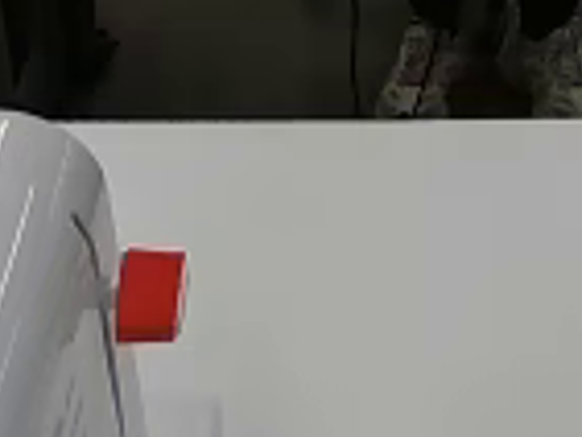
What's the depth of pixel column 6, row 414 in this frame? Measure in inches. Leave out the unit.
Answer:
12.3
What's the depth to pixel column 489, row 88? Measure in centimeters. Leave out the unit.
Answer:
226.6
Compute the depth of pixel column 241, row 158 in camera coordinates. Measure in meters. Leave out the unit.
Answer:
0.757
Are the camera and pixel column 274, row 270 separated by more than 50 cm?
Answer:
Yes.
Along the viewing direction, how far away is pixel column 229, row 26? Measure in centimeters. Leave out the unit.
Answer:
245.8
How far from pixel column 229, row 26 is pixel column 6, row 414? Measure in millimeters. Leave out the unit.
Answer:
2187
